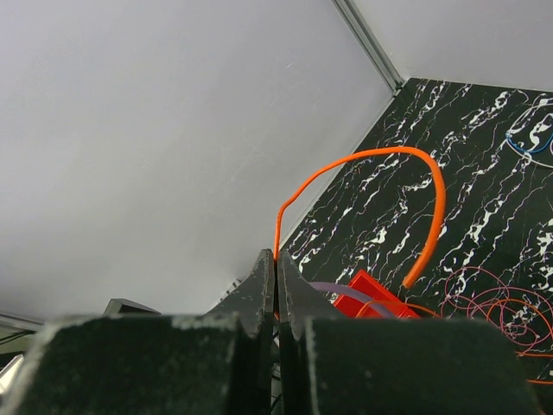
> Estimate the distance from the camera to point <147, 265>. Measure in mm.
845
> Of the two, point <23, 161> and point <54, 290>, which one is farther back?
point <54, 290>
> what is distance of point <452, 145> to the camera
Measure in mm.
731
> distance camera point <281, 271>
Measure in mm.
114
